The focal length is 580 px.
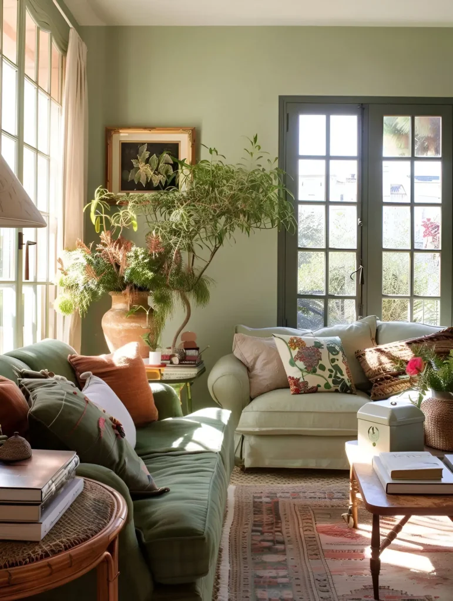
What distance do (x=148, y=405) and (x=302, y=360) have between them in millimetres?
1241

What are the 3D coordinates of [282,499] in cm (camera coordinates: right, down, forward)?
(29, 102, 300)

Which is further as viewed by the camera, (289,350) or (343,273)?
(343,273)

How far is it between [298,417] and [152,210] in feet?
6.12

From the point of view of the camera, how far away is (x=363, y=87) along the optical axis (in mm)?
4391

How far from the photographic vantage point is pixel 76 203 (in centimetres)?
400

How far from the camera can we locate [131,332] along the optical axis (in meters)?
3.57

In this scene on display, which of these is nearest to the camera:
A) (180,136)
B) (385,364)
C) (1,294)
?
(1,294)

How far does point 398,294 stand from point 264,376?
1420 millimetres

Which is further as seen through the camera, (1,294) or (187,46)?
(187,46)

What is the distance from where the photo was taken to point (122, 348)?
2.76 meters

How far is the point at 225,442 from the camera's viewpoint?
8.12 feet

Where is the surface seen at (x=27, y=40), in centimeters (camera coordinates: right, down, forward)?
(-112, -146, 328)

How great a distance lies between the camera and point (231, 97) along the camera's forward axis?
439 centimetres

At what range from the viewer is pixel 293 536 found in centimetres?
254

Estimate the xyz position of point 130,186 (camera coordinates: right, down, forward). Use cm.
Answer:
(-72, -86, 438)

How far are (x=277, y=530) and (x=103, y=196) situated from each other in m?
2.35

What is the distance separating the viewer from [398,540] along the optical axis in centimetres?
248

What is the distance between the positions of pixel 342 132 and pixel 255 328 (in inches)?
64.1

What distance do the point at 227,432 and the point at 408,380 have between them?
1352 millimetres

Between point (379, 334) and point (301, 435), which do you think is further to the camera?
point (379, 334)

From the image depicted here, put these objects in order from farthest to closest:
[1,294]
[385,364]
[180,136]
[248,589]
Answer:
1. [180,136]
2. [385,364]
3. [1,294]
4. [248,589]

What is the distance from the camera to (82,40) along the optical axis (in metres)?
4.36
